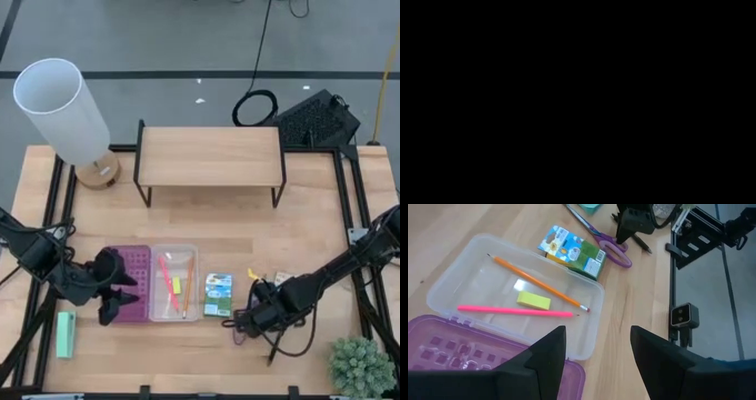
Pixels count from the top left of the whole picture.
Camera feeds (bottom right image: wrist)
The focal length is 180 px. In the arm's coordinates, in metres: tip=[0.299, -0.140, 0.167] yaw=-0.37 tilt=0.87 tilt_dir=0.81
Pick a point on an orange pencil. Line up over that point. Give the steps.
Orange pencil: at (545, 287)
Where the gripper would land: (542, 363)
Offset right in the picture ≈ -0.008 m
Offset up in the picture ≈ 0.121 m
Picture right, in the arm's axes = (cos(yaw), sin(yaw)) = (cos(-0.37), sin(-0.37)) = (0.932, -0.362)
Picture up, in the arm's axes = (-sin(yaw), cos(yaw)) = (0.362, 0.932)
Move = offset right × picture right + offset up × picture up = -0.008 × (0.932, -0.362) + 0.121 × (0.362, 0.932) = (0.036, 0.116) m
Goal = tip + move = (0.299, -0.140) + (0.036, 0.116) = (0.335, -0.024) m
Distance to move = √(0.036² + 0.116²) = 0.121 m
Already lined up (within 0.02 m)? 0.121 ≥ 0.02, so no
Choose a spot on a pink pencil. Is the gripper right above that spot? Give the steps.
Pink pencil: at (514, 311)
Where the gripper would land: (542, 363)
Offset right in the picture ≈ -0.049 m
Offset up in the picture ≈ 0.072 m
Picture right, in the arm's axes = (cos(yaw), sin(yaw)) = (cos(-0.37), sin(-0.37)) = (0.932, -0.362)
Picture up, in the arm's axes = (-sin(yaw), cos(yaw)) = (0.362, 0.932)
Move = offset right × picture right + offset up × picture up = -0.049 × (0.932, -0.362) + 0.072 × (0.362, 0.932) = (-0.020, 0.085) m
Goal = tip + move = (0.299, -0.140) + (-0.020, 0.085) = (0.279, -0.055) m
Distance to move = √((-0.020)² + 0.085²) = 0.087 m
Lined up (within 0.02 m)? 0.087 ≥ 0.02, so no
